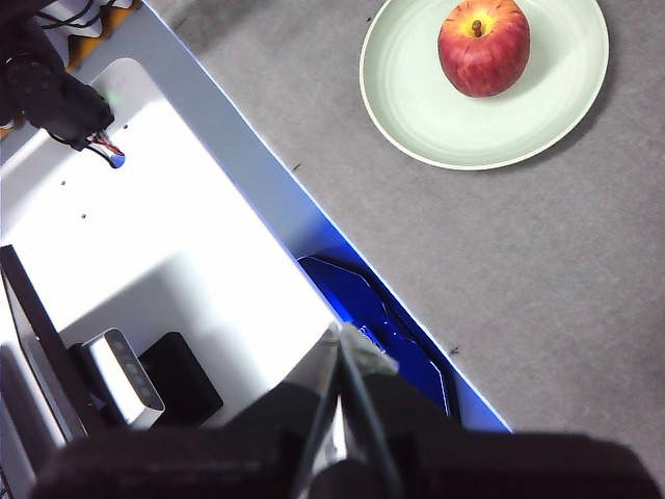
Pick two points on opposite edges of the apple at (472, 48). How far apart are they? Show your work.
Actual span ≈ 6.7 cm
Edges: (437, 48), (529, 48)
Apparent span = 529 - 437 = 92 px
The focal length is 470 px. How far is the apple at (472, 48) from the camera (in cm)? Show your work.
Depth = focal length * actual span / apparent span = 470 * 6.7 / 92 = 34.2 cm
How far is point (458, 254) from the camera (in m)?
0.394
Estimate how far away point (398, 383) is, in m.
0.097
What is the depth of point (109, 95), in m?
0.518
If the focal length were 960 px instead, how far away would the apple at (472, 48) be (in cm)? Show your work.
Depth = focal length * actual span / apparent span = 960 * 6.7 / 92 = 69.9 cm
